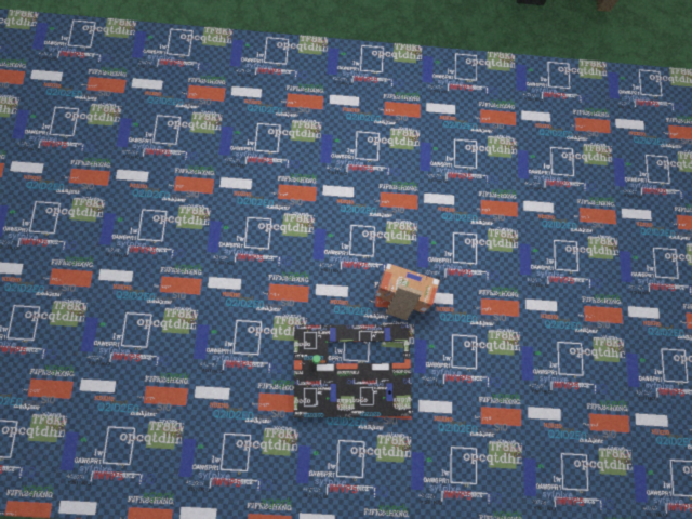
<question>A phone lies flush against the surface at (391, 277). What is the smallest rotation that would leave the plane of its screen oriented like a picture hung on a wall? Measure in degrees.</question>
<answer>89</answer>
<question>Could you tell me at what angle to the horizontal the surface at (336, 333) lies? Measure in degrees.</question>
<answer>0</answer>
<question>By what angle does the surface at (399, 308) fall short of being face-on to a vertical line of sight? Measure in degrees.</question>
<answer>79</answer>
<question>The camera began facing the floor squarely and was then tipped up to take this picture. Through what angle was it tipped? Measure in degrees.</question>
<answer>16</answer>
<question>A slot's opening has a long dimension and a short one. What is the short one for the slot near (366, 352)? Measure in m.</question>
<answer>0.041</answer>
